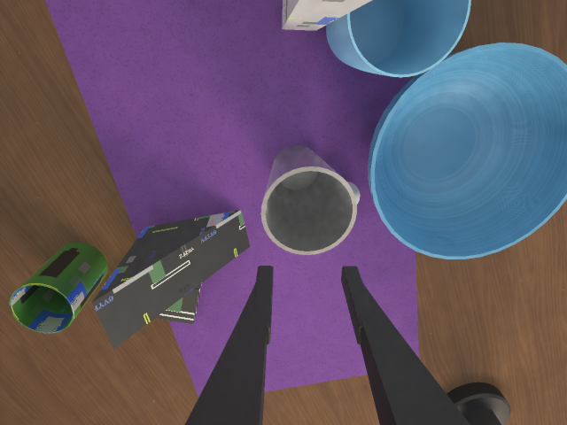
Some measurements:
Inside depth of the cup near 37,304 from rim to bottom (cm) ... 7.0
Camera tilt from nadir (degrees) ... 23
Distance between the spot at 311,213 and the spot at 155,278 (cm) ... 13.7
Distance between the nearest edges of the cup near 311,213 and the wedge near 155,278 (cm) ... 4.5
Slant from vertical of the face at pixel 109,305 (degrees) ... 39
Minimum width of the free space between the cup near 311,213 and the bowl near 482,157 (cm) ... 2.3
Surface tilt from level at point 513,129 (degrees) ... 49
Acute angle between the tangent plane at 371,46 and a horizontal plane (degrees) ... 0
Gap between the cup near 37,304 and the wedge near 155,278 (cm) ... 5.1
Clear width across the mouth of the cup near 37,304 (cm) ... 5.0
